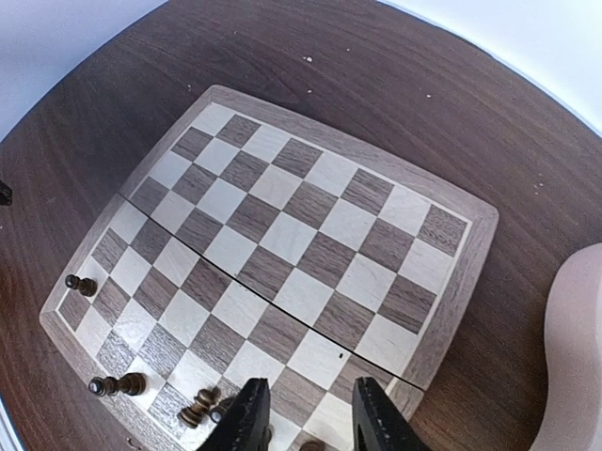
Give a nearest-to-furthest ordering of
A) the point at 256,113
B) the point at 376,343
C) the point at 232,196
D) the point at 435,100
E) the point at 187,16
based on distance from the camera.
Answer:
the point at 376,343, the point at 232,196, the point at 256,113, the point at 435,100, the point at 187,16

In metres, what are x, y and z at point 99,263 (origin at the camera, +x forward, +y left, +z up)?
(0.225, 0.171, -0.034)

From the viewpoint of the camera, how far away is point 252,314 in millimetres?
201

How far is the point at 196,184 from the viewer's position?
0.245m

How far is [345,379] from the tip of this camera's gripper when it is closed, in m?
0.099

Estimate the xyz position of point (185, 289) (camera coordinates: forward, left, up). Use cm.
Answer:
(21.1, 8.4, -4.7)

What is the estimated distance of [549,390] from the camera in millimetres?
173

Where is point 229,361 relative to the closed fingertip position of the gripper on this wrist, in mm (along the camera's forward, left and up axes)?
(97, 51, -35)

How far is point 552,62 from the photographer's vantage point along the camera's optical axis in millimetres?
277

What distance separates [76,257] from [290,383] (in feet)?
0.687

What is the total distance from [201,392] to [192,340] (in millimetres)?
36

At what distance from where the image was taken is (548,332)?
0.189 meters

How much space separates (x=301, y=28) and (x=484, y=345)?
402mm

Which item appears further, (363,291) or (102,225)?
(102,225)

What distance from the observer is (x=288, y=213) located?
0.746 ft

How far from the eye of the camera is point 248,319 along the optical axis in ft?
0.654

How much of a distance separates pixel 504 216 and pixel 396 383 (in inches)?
6.58

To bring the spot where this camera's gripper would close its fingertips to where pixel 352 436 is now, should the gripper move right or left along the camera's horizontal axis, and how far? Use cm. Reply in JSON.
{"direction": "right", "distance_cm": 2.7}

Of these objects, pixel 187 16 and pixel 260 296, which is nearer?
pixel 260 296

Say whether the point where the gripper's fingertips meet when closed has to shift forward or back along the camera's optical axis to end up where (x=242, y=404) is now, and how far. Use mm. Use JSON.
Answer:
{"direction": "back", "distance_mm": 18}

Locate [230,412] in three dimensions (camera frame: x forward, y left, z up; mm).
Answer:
(70, 19, -49)

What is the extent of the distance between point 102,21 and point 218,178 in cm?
45.7

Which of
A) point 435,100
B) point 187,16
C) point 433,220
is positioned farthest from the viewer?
point 187,16

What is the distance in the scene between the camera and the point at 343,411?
17.1 cm

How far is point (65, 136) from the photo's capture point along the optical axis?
13.05 inches

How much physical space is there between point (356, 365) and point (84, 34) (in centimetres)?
62.5

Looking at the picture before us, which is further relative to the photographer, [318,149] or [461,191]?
[318,149]
